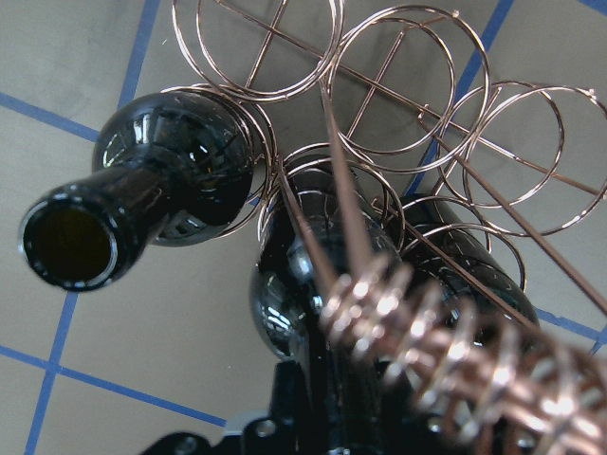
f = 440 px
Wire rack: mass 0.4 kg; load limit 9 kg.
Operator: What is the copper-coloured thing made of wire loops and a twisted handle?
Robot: It is a wire rack for holding bottles.
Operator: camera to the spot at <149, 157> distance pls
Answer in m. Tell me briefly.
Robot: Around 0.159m.
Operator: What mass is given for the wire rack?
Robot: The wire rack's mass is given as 0.4 kg.
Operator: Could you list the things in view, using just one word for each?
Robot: bottles, rack, gripper, floor
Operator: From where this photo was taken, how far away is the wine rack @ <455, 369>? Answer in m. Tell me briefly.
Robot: Close to 0.125m.
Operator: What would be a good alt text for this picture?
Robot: Dark glass bottles and a copper-coloured wire rack seen from above on a grey surface with blue lines.
